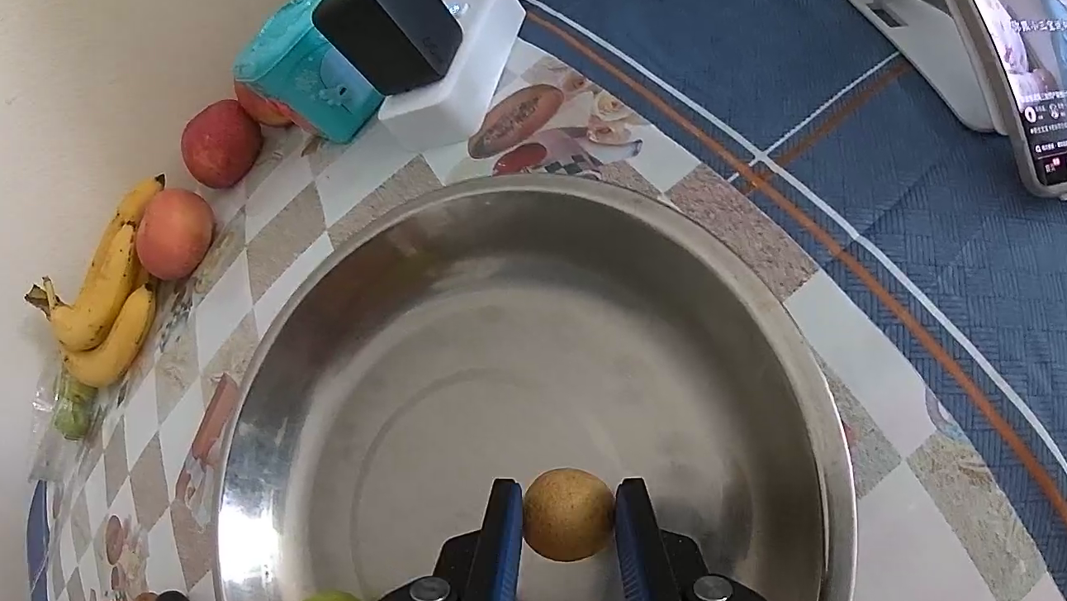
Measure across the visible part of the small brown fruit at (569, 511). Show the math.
Actual size ≈ 2.5 cm
Opposite edges: (569, 468), (569, 562)
Size in pixels = 562 − 468 = 94 px
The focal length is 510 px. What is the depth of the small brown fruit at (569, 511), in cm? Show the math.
Depth = focal length × actual size / size in pixels = 510 × 2.5 / 94 = 13.6 cm
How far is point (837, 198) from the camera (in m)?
0.154
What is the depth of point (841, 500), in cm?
9.8
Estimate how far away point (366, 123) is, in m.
0.284
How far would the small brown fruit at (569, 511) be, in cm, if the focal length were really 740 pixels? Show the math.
Depth = focal length × actual size / size in pixels = 740 × 2.5 / 94 = 19.7 cm
